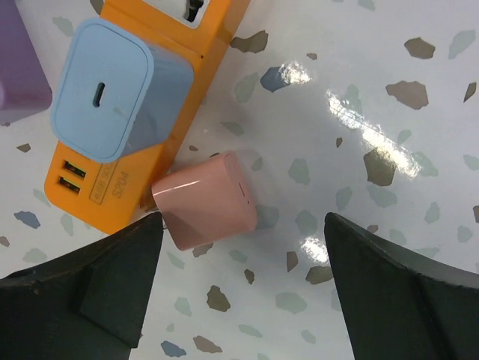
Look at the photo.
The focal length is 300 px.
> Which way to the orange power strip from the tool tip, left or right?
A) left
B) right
A) left
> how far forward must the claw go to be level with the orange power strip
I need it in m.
0.009m.
